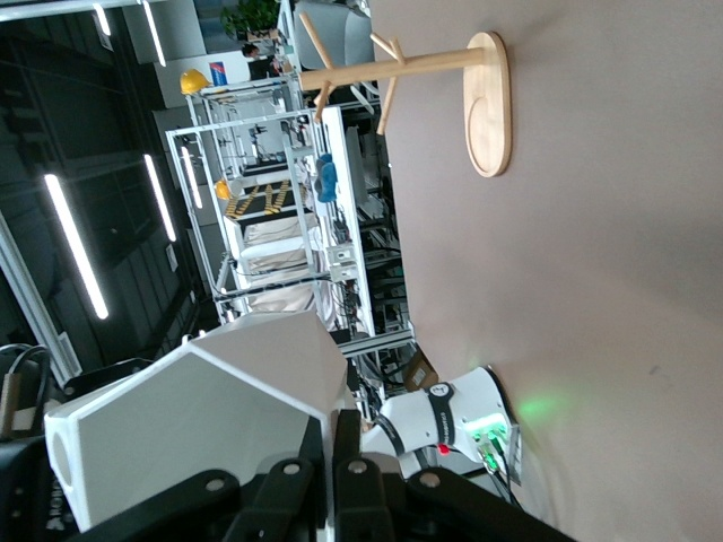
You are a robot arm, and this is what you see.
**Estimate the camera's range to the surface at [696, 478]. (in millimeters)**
Around 443 millimeters.

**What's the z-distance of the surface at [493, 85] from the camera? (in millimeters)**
Around 656 millimeters.

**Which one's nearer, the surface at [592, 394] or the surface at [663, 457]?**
The surface at [663, 457].

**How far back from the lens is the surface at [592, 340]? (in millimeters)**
Around 567 millimeters.

